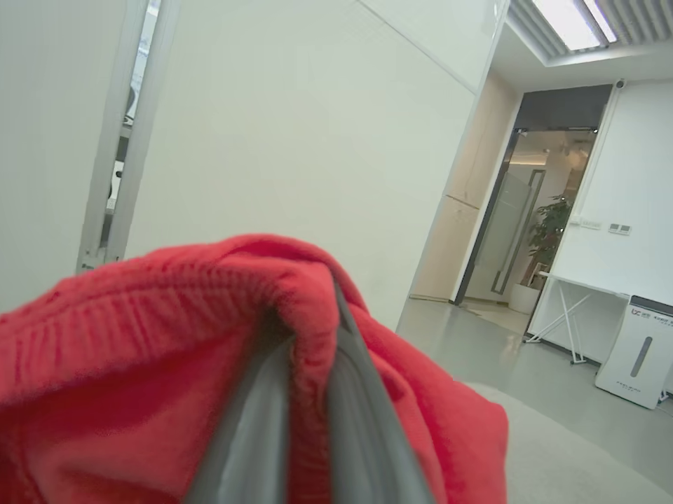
Prompt: How far does the surface at (476, 66) sit from the surface at (451, 307)?
A: 2.93 metres
B: 0.95 metres
C: 1.38 metres
D: 2.01 metres
Response: A

Prompt: Now determine: the surface at (561, 122) or the surface at (619, 393), which is farther from the camera?
A: the surface at (561, 122)
B: the surface at (619, 393)
Response: A

Prompt: Find the distance between the surface at (526, 357) and the surface at (619, 393).
A: 0.82 metres
B: 0.41 metres
C: 1.16 metres
D: 0.58 metres
Response: D

Prompt: Estimate the camera's range to the surface at (526, 357).
A: 2.84 metres
B: 5.09 metres
Response: A

Prompt: From this vantage point, how far off is the surface at (575, 299)?
A: 3.13 metres
B: 1.91 metres
C: 1.16 metres
Response: A

